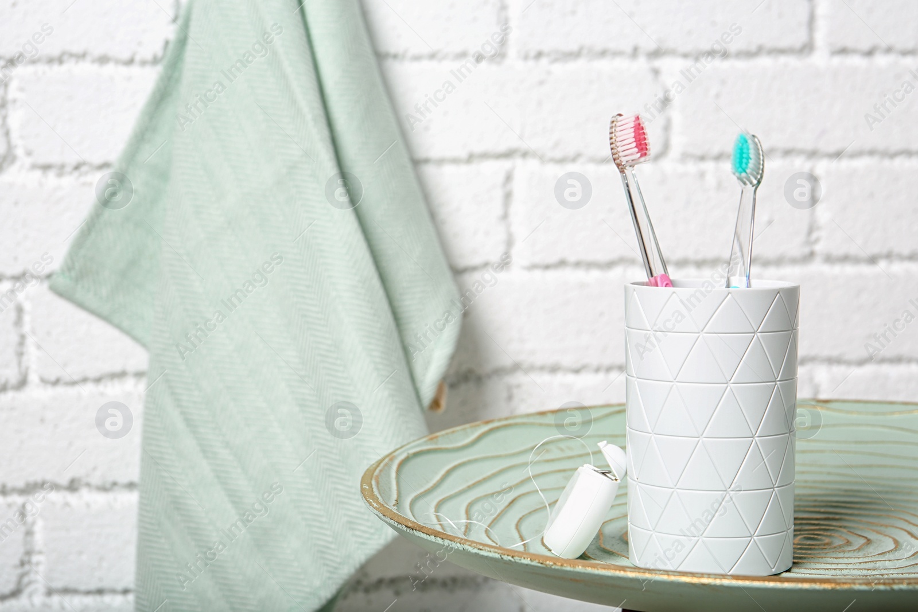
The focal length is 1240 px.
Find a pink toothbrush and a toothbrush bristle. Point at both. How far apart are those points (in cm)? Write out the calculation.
Pink toothbrush: at (625, 162), depth ≈ 48.1 cm
Toothbrush bristle: at (628, 141), depth ≈ 47.5 cm
Gap in the image plane ≈ 0.7 cm
Depth gap = 48.1 − 47.5 = 0.6 cm
Straight-line distance = √(gap in the image plane² + depth gap²) = √(0.7² + 0.6²) = 0.9 cm
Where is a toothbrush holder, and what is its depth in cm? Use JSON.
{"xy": [711, 425], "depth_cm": 45.6}
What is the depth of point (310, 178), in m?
0.648
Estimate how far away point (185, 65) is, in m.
0.664
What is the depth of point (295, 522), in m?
0.645
